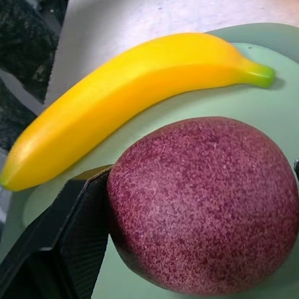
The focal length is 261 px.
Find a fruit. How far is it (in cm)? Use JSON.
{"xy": [202, 204], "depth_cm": 6.6}
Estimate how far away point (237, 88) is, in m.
0.152
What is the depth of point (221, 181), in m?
0.067
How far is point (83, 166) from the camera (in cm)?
15.6
